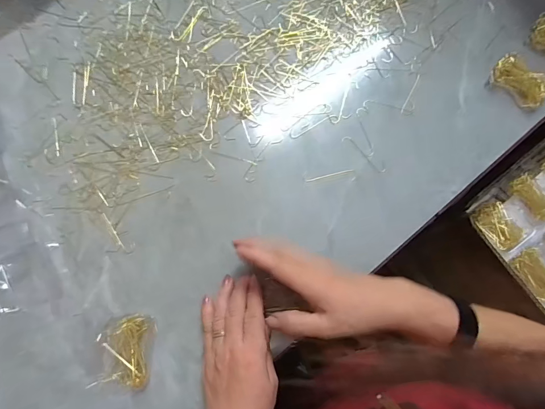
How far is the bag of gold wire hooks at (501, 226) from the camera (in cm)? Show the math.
Endpoints: (481, 206), (514, 247)
Actual span: about 7.7 cm
Span in the image = sqrt((514 - 481)^2 + (247 - 206)^2) = 53 px
Focal length: about 350 px
Distance = focal length * actual span / span in the image = 350 * 7.7 / 53 = 50.8 cm
